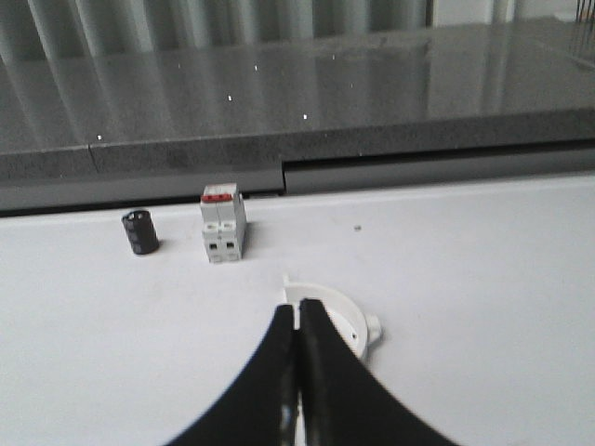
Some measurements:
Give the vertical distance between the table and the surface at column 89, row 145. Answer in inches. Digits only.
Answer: 3.7
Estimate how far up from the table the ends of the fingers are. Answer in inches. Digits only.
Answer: 8.2
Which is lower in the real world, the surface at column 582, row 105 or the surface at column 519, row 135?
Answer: surface at column 519, row 135
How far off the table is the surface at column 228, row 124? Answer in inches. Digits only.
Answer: 3.6
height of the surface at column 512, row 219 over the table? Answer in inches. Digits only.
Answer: 0.0
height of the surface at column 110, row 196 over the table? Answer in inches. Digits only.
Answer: 0.7
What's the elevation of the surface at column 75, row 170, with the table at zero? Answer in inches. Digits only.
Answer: 2.5
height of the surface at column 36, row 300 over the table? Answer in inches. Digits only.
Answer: 0.0
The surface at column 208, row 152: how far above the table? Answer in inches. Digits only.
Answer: 2.9
